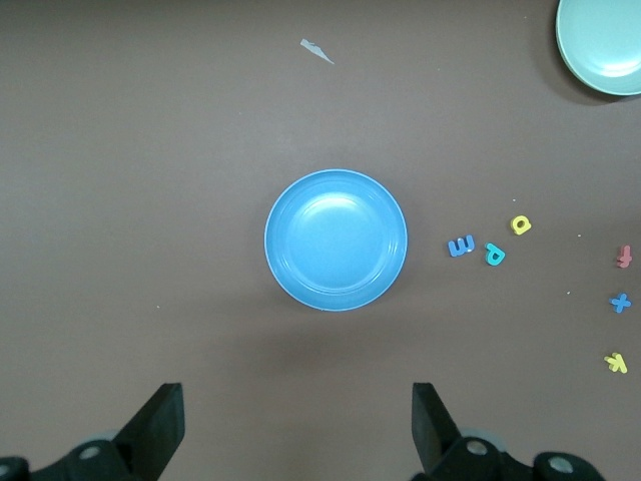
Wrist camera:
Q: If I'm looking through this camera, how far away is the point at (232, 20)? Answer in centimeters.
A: About 52.9cm
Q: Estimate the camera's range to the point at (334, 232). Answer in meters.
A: About 0.554m
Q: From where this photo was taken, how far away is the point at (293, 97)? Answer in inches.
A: About 21.3in
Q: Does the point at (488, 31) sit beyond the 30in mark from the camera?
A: No
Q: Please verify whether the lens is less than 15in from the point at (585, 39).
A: No
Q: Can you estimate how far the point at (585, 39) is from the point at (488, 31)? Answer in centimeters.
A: About 13.4cm
